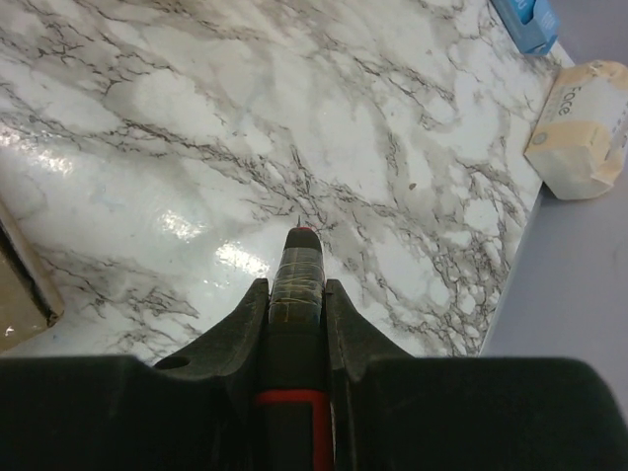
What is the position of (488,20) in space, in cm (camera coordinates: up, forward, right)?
(24.4, 43.4, 19.7)

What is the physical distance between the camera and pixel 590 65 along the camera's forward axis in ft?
1.468

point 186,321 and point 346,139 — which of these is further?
point 346,139

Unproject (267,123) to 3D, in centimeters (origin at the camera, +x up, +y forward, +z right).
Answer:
(9.0, 31.5, -3.8)

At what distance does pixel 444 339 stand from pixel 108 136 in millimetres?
355

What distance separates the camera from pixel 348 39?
350 millimetres

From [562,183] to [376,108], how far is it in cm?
27.0

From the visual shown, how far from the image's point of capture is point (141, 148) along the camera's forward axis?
273 millimetres

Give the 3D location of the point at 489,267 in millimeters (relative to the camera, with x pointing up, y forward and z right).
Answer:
(-36, 432, 197)

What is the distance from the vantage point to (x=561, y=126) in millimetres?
431

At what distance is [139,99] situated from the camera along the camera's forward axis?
0.272 metres

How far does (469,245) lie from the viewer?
1.373 feet

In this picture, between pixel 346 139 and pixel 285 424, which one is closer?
pixel 285 424

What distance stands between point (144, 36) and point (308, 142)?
0.470ft

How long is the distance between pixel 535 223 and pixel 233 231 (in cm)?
41.2

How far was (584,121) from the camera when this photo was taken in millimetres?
416

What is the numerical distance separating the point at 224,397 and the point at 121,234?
23.5cm

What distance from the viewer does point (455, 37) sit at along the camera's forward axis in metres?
0.411

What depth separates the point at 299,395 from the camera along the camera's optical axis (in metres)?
0.099

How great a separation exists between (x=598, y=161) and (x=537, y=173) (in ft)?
0.212

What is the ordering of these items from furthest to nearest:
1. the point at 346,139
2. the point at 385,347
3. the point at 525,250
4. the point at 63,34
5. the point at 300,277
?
the point at 525,250 → the point at 346,139 → the point at 63,34 → the point at 300,277 → the point at 385,347

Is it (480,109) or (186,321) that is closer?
(186,321)

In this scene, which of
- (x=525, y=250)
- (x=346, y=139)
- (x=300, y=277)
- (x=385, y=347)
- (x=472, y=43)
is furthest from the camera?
(x=525, y=250)
